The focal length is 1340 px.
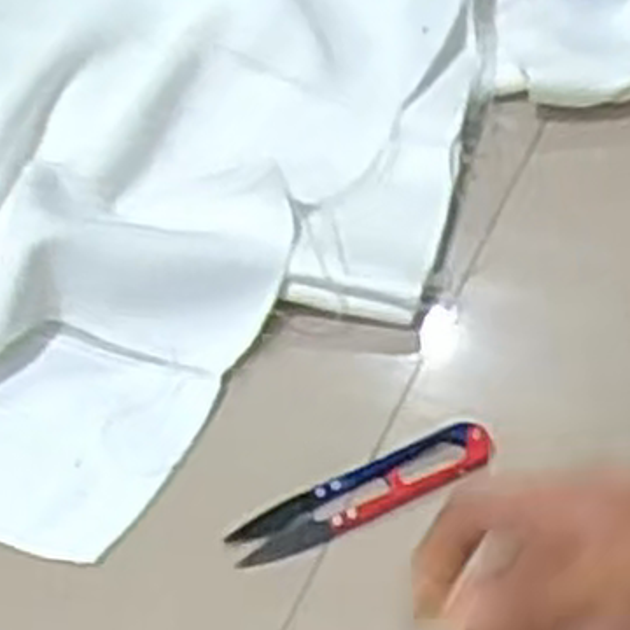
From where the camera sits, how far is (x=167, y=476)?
1.891ft

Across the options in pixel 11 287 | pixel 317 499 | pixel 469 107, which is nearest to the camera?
pixel 317 499

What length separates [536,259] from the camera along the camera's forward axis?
759mm

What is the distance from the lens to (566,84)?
702mm

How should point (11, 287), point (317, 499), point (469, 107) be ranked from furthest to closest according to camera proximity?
point (469, 107) > point (11, 287) > point (317, 499)

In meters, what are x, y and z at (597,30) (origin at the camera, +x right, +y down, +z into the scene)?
(0.150, -0.149, 0.733)

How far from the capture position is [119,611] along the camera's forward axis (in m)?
0.534

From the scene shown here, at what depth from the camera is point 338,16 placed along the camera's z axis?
726 millimetres

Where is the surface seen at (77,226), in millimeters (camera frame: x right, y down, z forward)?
(-110, -40, 638)

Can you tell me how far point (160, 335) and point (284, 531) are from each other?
123 millimetres

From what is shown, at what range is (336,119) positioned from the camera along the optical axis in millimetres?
713

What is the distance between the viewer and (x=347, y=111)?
0.713 m

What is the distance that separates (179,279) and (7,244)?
3.17 inches

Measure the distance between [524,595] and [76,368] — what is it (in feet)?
0.956

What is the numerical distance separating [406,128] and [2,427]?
24.9 centimetres

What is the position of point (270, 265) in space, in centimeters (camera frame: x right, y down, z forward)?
(-2.0, -2.2, 62.8)

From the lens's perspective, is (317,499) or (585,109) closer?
(317,499)

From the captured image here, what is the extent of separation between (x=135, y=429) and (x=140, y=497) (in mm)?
36

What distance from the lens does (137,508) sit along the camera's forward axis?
0.570 meters

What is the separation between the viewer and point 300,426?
59.8 cm

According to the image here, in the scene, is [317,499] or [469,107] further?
[469,107]

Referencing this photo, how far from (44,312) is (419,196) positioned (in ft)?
0.616
